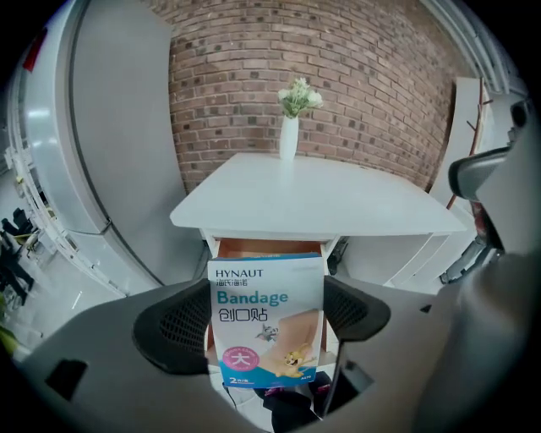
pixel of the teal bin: no teal bin in this image
